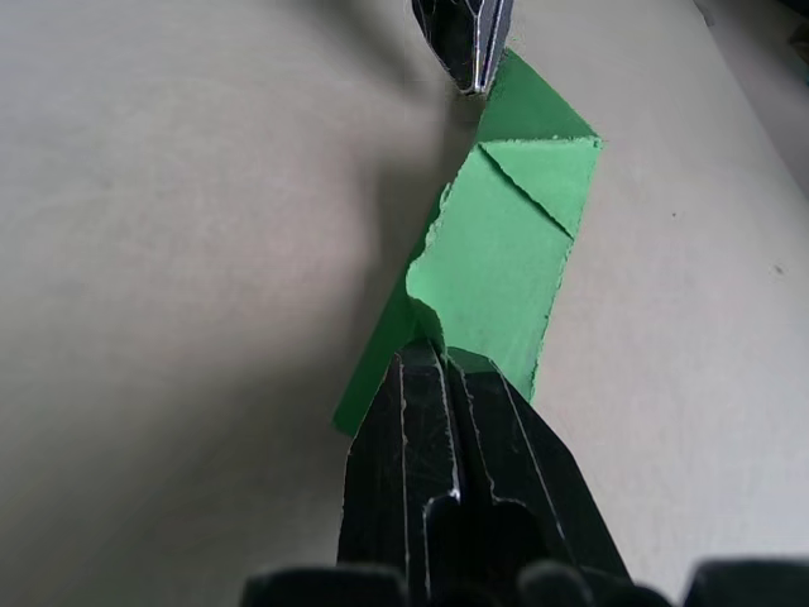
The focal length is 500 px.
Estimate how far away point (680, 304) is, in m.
0.159
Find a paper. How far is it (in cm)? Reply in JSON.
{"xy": [478, 285], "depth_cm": 12.0}
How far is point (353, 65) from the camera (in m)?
0.147
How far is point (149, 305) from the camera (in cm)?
9.0
